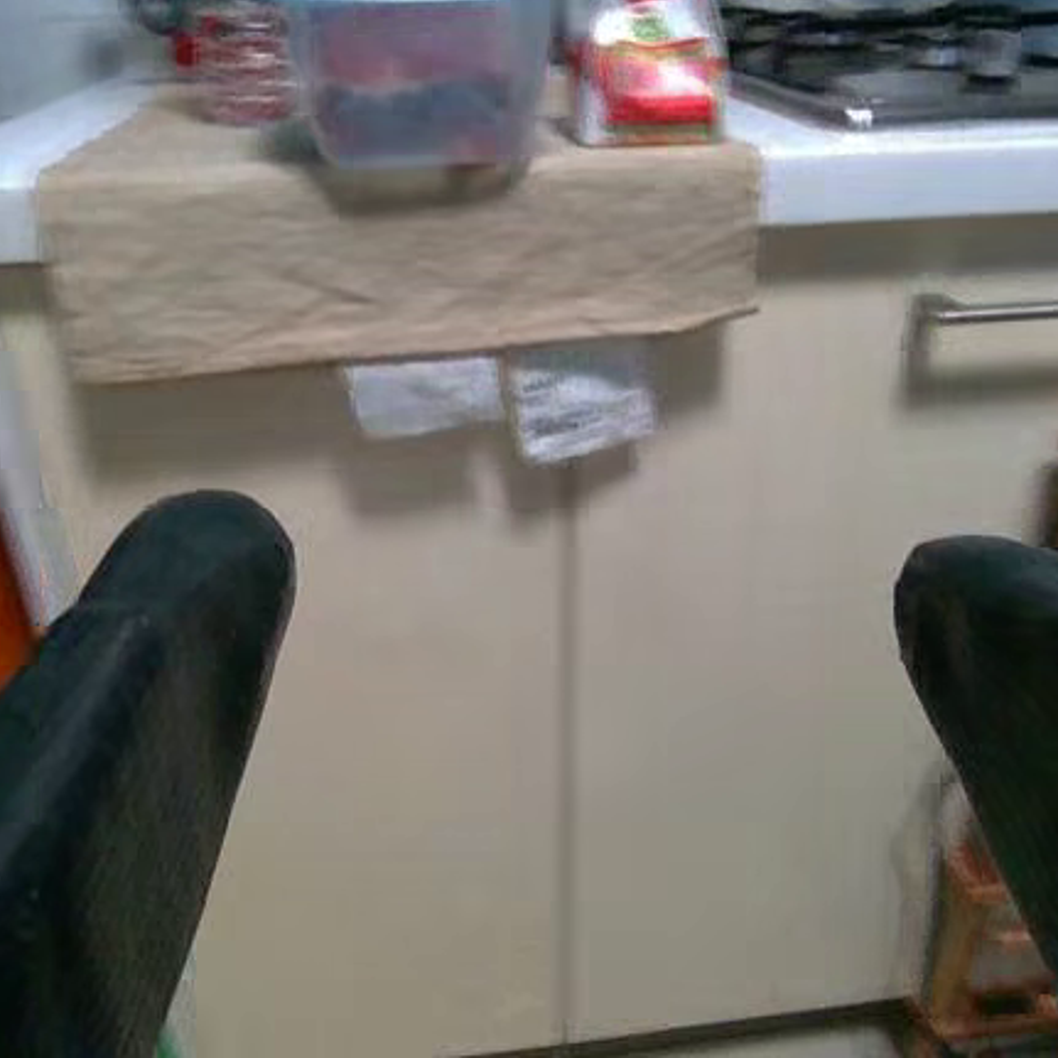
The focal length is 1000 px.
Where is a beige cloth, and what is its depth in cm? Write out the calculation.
Pixel: (401, 239)
Opposite edges: (42, 255), (756, 193)
Apparent size = sqrt((756 - 42)^2 + (255 - 193)^2) = 717 px
True size ≈ 34.3 cm
Distance from the camera = focal length * true size / apparent size = 1000 * 34.3 / 717 = 47.8 cm
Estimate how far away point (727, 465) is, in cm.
58.7
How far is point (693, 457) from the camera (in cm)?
58.3
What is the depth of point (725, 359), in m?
0.56
